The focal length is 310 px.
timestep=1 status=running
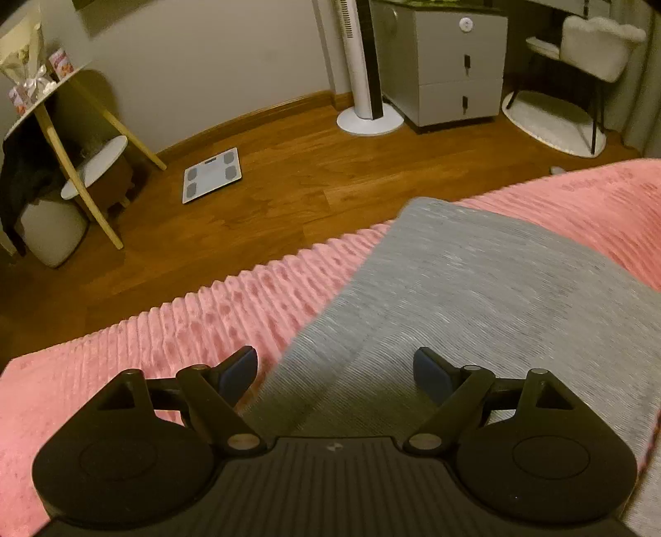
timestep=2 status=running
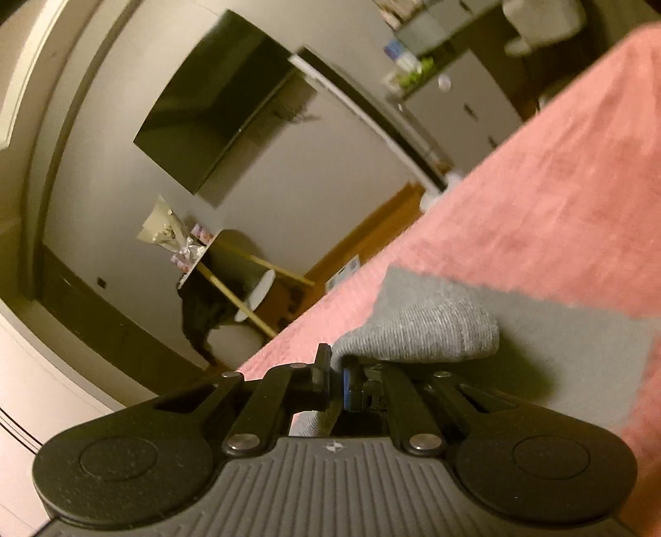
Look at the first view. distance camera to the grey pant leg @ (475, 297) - 16.4 cm.
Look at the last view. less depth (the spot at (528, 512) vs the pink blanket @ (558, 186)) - The spot at (528, 512).
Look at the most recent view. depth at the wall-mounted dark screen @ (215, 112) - 145.3 cm.
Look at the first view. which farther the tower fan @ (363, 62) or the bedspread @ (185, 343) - The tower fan.
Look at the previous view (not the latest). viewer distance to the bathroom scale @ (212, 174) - 118.5 cm.
